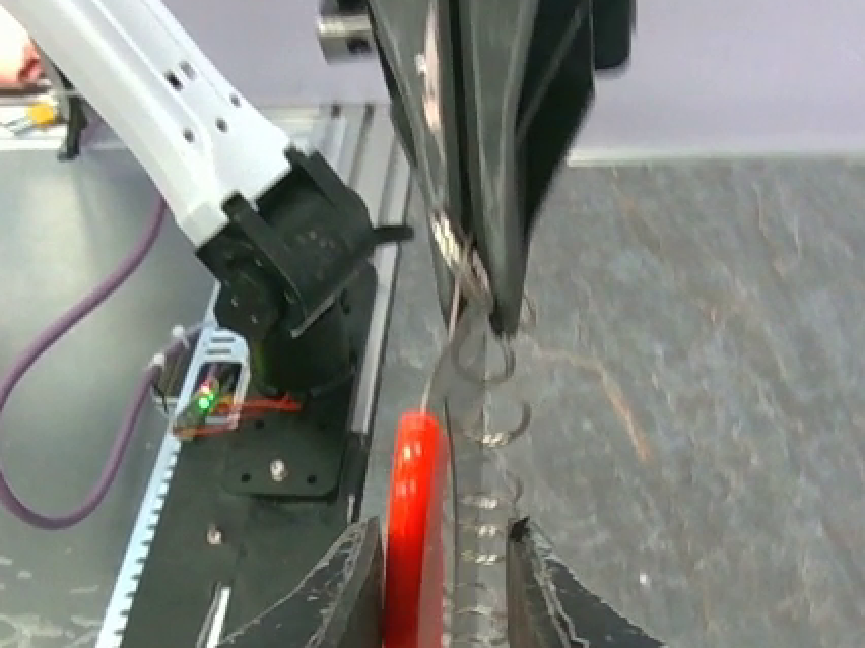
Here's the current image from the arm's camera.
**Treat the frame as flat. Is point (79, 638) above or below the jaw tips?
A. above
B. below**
B

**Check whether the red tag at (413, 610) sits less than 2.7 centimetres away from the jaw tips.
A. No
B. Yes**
B

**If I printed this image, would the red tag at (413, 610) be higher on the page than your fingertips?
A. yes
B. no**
B

